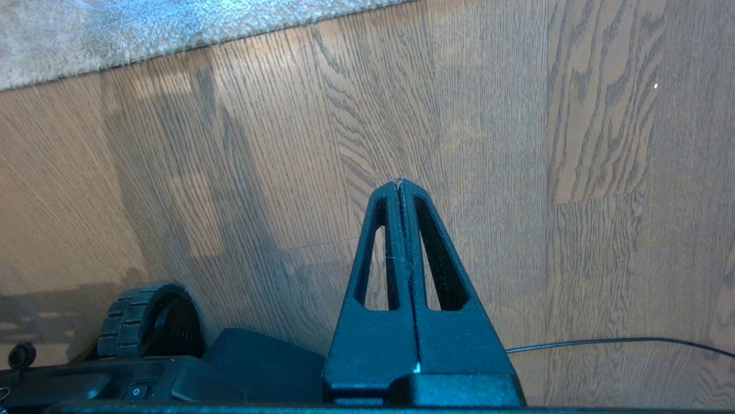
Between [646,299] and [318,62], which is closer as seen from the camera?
[318,62]

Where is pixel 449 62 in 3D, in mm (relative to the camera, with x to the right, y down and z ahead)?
(91, -166, 412)

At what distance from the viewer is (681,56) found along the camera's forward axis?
1.340 feet

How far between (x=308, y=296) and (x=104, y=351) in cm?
25.3

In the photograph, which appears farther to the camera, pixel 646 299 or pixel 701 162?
pixel 646 299

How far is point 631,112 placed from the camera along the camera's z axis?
1.418 ft

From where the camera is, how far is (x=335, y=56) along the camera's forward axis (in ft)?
1.36

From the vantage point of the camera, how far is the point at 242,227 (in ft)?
1.67

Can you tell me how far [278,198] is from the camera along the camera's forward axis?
1.603 feet

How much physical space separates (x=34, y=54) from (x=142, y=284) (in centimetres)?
31.8

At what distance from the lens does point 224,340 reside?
1.701ft

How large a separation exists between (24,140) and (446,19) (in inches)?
20.85

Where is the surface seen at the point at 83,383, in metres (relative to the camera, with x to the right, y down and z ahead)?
(-0.276, 0.166, 0.357)

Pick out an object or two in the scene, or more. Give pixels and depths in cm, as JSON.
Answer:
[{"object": "black ribbed wheel", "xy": [147, 318], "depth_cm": 45.4}]

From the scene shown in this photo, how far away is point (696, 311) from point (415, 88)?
545 millimetres

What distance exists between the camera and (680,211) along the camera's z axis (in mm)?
487

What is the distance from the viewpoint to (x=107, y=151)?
0.47 meters

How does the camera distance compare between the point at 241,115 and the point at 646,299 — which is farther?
the point at 646,299
